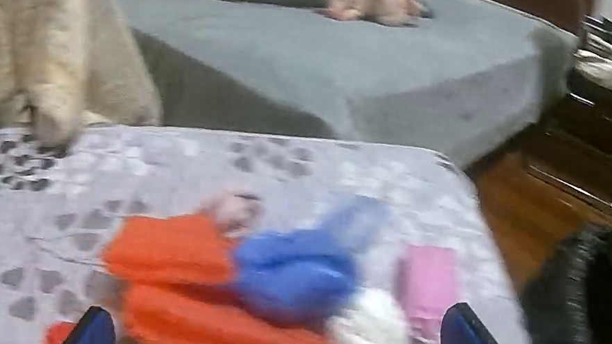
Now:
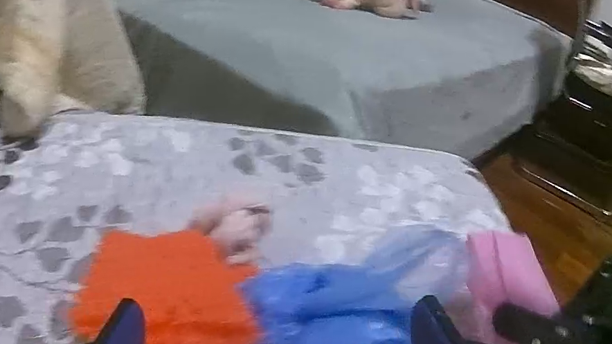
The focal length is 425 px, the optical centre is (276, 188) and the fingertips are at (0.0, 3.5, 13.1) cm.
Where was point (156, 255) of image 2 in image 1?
[167, 229]
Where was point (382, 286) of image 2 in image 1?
[326, 240]
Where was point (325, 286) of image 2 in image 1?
[289, 243]
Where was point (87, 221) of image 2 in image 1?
[114, 212]
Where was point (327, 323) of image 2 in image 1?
[286, 268]
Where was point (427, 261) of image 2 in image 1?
[358, 216]
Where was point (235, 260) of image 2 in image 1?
[231, 235]
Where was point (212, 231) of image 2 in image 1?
[212, 214]
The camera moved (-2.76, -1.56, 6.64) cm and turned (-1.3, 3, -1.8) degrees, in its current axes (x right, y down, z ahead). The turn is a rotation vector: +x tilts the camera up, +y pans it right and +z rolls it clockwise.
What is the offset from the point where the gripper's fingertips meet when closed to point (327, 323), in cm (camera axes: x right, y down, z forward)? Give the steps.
Match in image 1: (286, 268)
Lens distortion: small
Corrected for the turn = (286, 268) rotated by (1.3, -3, 1.8) degrees = (261, 258)
Shift in x = 261 - 327 = -66 px
Pixels from centre = 261 - 276 = -15 px
Depth = (focal length * move right - pixels from centre * move ahead) / shift = (425 * (-2.76) - (-15) * 6.64) / (-66) = (-1173 - (-99.6)) / (-66) = -1073.4 / (-66) = 16.3 cm
Right of the camera ~ 2.0 cm
Down from the camera ~ 5.3 cm
Offset = (right, down, depth) - fingertips = (2.0, 5.3, 16.3) - (0.0, 3.5, 13.1) = (2.0, 1.8, 3.2) cm
Would the fingertips close on that exact spot? no
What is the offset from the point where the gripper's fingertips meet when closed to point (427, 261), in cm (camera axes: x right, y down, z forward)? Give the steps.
Match in image 1: (358, 216)
Lens distortion: too large to triangulate
Depth by eye ~ 15.2 cm
Right of the camera ~ 5.7 cm
Down from the camera ~ 2.8 cm
Offset = (right, down, depth) - fingertips = (5.7, 2.8, 15.2) - (0.0, 3.5, 13.1) = (5.7, -0.7, 2.1) cm
Would the fingertips close on that exact spot? no
